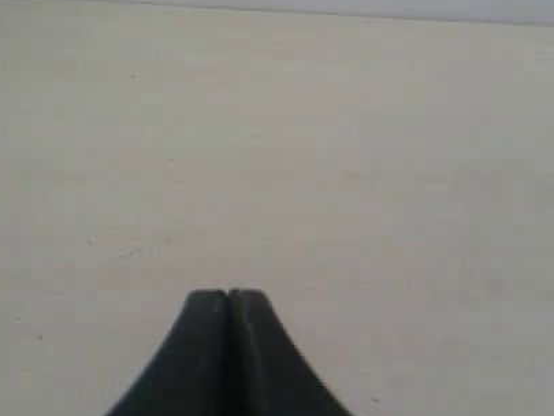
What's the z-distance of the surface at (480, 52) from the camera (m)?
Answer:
About 0.650 metres
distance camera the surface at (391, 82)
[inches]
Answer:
About 23.0 inches
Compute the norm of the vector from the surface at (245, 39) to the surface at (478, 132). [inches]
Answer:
About 8.9 inches
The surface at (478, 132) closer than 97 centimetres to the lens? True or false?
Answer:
True
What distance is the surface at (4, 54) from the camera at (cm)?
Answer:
About 55.0 centimetres
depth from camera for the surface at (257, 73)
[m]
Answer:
About 0.571 metres
